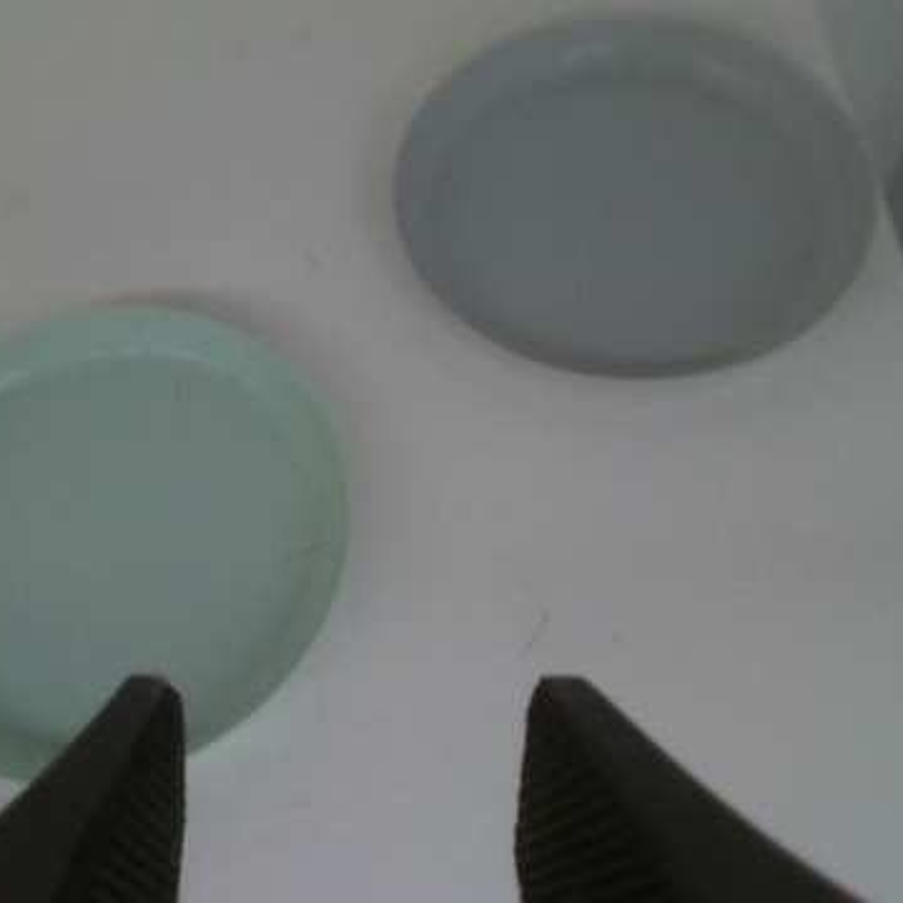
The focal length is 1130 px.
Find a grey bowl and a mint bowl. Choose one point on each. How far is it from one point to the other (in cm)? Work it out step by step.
Grey bowl: at (630, 186), depth ≈ 46.9 cm
Mint bowl: at (99, 525), depth ≈ 42.8 cm
Difference across the image ≈ 25.2 cm
Depth difference = 46.9 − 42.8 = 4.1 cm
Total distance = √(difference across the image² + depth difference²) = √(25.2² + 4.1²) = 25.5 cm
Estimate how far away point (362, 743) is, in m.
0.383
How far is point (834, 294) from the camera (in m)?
0.424
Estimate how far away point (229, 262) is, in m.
0.476
